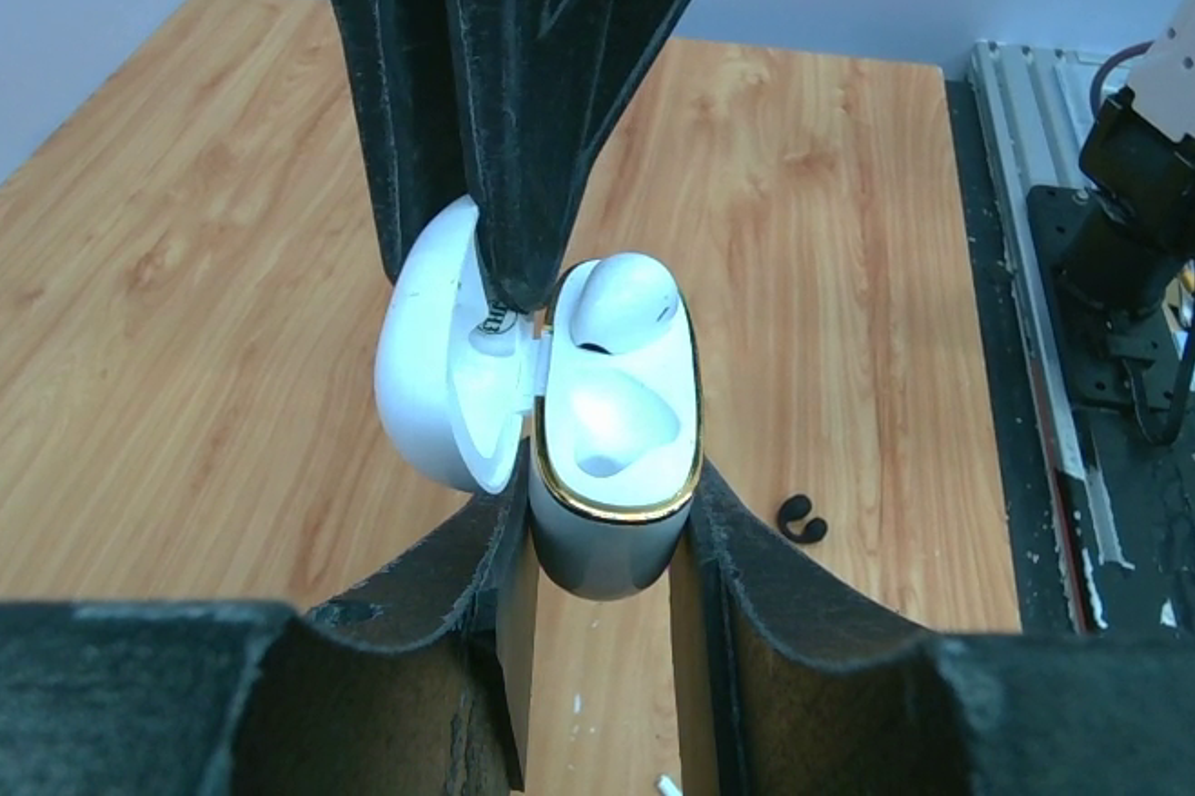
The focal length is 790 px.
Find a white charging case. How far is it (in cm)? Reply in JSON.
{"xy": [471, 368], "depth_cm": 9.9}
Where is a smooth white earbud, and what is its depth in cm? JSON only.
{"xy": [627, 304], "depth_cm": 11.3}
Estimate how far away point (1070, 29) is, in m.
0.704
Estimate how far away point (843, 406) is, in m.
0.471
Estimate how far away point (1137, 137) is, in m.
0.427
